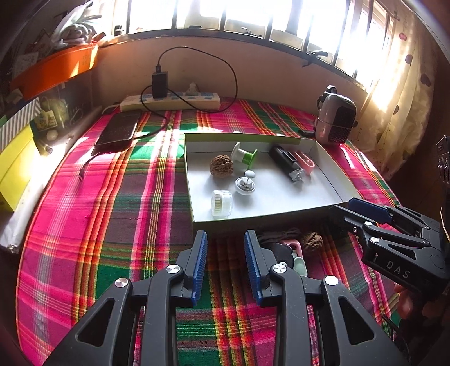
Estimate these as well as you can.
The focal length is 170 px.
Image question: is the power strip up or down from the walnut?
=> Up.
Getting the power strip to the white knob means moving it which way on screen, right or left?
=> Right.
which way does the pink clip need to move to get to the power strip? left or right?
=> Left.
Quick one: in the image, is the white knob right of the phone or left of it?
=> Right.
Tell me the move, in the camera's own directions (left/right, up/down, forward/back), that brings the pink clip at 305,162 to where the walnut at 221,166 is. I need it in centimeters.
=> Left by 13.5cm, down by 1.6cm, back by 4.6cm.
